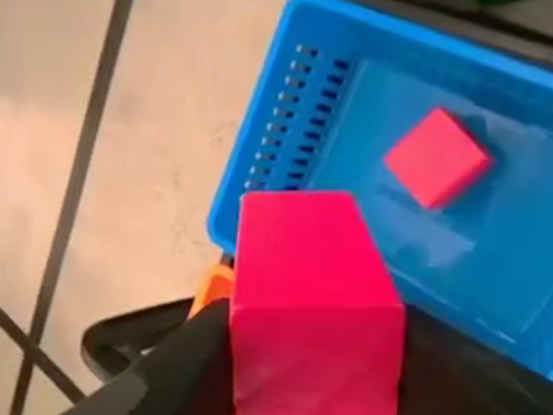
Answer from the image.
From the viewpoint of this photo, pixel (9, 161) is 186 cm away.
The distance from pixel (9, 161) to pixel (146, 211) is 68 cm.
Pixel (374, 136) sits 26 cm from the camera.
